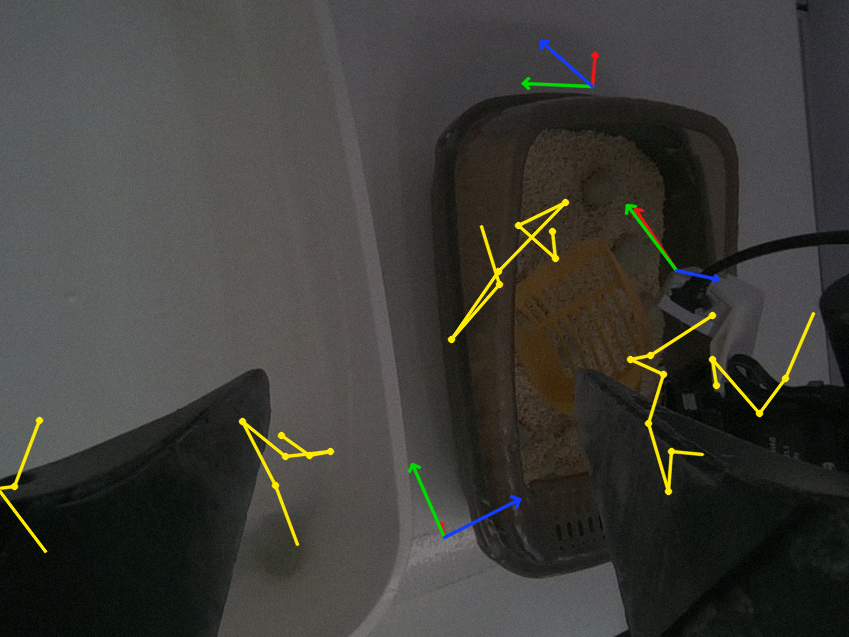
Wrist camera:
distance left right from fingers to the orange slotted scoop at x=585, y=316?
5.5 inches right, more or less.
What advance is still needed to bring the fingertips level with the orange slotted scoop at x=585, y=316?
About 8.2 inches.
